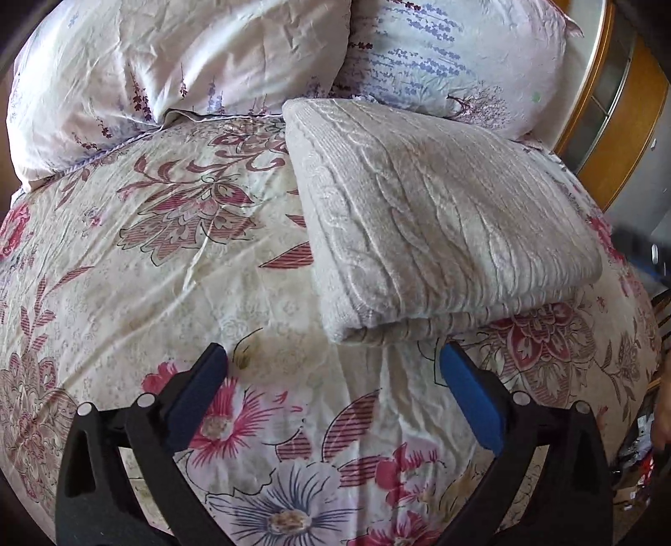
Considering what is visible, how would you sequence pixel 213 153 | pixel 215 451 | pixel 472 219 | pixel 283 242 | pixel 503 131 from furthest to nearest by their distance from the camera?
1. pixel 503 131
2. pixel 213 153
3. pixel 283 242
4. pixel 472 219
5. pixel 215 451

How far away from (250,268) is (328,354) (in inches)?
2.08

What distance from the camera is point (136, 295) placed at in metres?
0.097

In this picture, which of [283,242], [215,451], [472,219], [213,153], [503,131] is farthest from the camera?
[503,131]

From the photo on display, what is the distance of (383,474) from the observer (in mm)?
73

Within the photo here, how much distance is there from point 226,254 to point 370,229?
73mm

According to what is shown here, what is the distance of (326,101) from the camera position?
0.135m

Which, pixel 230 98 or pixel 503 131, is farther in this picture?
pixel 503 131

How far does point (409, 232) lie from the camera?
0.279 ft

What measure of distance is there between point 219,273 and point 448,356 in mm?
106

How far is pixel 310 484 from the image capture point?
0.228 ft

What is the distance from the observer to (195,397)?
6.8 cm

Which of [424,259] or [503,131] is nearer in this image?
[424,259]

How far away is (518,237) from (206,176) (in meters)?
0.189

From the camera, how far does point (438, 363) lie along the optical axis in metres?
0.101

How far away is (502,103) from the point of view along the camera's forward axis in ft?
0.722

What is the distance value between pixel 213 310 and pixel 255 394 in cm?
4.0

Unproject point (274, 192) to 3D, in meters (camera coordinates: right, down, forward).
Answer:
(-0.036, -0.052, 0.146)

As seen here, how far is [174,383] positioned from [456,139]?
0.187 m

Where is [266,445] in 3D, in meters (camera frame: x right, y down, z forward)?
(-0.024, 0.059, 0.076)

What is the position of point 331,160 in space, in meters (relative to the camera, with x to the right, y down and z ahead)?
(-0.001, -0.048, 0.097)

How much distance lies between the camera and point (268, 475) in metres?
0.069

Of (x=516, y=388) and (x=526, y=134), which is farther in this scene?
(x=526, y=134)
